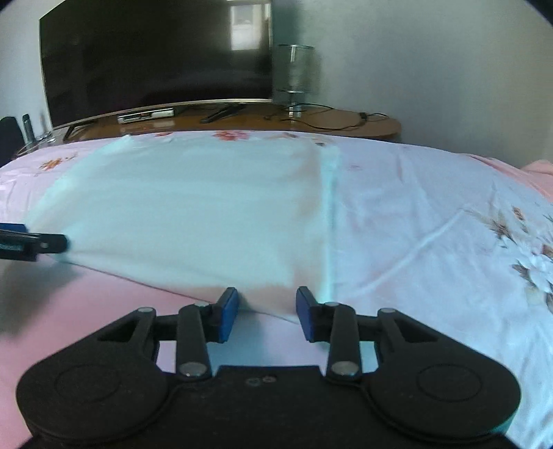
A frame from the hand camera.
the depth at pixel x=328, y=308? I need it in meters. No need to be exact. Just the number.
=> 0.10
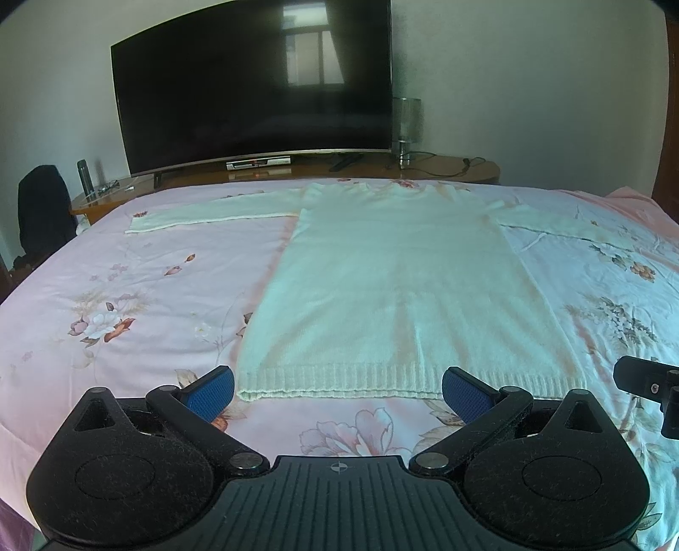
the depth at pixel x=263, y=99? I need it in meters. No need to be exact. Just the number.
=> 1.02
